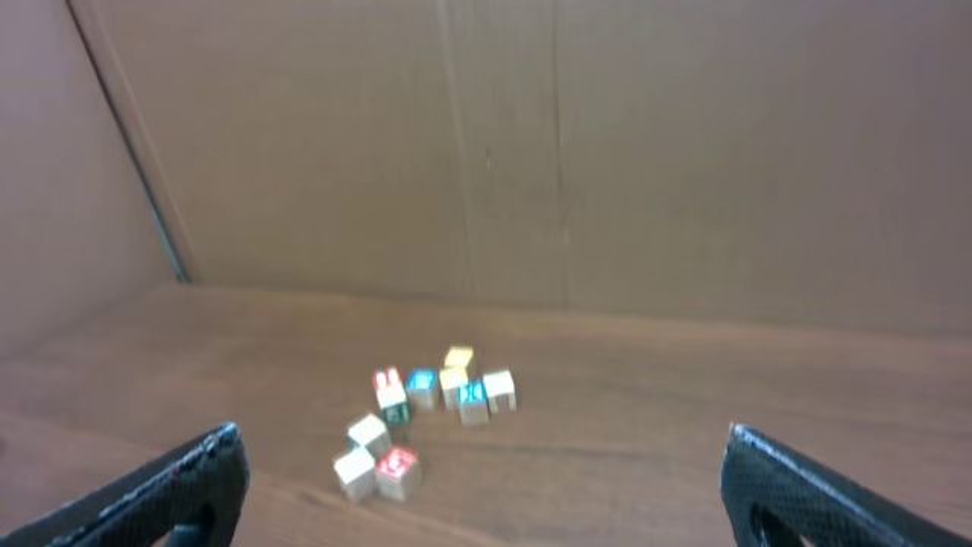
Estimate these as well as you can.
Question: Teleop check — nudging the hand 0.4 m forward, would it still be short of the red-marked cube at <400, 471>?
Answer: No.

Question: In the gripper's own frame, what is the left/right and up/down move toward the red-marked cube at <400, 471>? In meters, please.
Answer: 0.077 m left and 0.284 m down.

